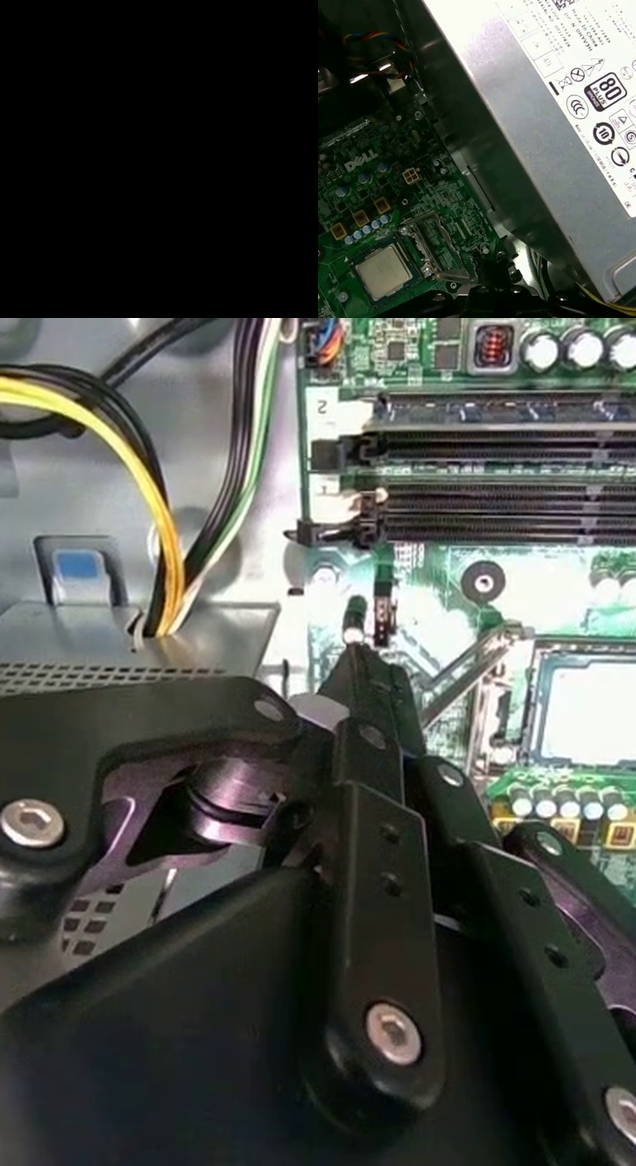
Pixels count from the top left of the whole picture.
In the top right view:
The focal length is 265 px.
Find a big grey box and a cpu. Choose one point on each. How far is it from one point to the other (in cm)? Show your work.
Big grey box: at (584, 131), depth ≈ 7.8 cm
Cpu: at (385, 271), depth ≈ 19.7 cm
Gap across the image ≈ 13.6 cm
Depth gap = 19.7 − 7.8 = 11.9 cm
Total distance = √(gap across the image² + depth gap²) = √(13.6² + 11.9²) = 18.1 cm
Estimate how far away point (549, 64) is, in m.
0.079
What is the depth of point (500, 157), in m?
0.096
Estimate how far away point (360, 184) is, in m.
0.208
